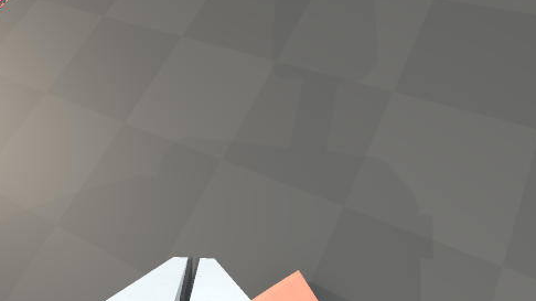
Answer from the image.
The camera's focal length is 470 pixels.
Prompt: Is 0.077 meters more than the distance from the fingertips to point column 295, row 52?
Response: No.

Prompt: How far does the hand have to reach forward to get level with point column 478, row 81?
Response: Approx. 4.3 inches.

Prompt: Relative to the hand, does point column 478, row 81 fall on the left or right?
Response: Right.

